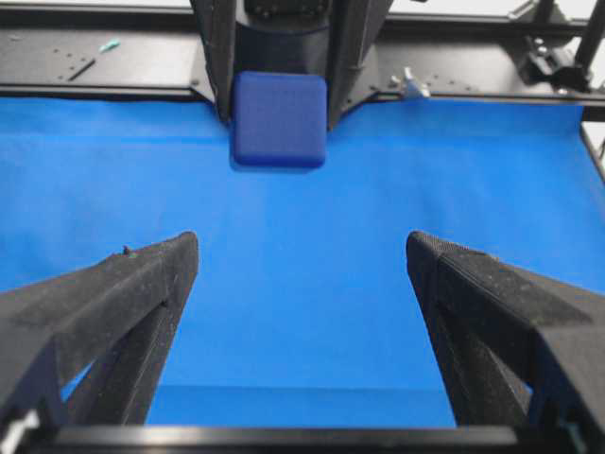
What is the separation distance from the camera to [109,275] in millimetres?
121

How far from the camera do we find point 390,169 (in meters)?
0.586

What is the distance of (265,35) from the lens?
0.564 m

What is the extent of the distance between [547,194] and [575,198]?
2.6cm

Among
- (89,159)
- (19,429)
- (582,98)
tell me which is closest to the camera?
(19,429)

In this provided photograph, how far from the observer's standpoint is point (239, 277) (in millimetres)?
503

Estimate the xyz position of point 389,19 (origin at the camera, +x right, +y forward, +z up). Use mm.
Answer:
(121, 741, 251)

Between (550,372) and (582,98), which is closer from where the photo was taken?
(550,372)

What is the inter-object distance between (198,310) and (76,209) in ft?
0.520

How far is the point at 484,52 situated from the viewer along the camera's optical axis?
0.725 metres

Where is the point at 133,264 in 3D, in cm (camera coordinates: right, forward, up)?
(-3.4, 12.9, -0.9)

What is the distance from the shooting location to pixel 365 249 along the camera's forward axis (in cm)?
52.5

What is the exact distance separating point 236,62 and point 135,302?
518 mm

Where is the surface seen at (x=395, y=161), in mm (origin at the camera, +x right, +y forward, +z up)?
(102, 593, 60)

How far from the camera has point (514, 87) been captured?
0.682 metres

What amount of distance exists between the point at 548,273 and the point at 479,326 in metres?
0.439

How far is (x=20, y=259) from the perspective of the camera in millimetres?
506

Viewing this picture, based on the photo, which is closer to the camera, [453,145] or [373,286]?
[373,286]

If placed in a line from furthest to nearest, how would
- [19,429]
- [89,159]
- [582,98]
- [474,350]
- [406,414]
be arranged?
1. [582,98]
2. [89,159]
3. [406,414]
4. [474,350]
5. [19,429]

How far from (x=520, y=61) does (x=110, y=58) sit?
485mm

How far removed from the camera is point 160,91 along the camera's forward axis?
2.062 feet

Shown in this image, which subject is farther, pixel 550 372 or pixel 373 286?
pixel 373 286

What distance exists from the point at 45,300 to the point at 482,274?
0.083 metres
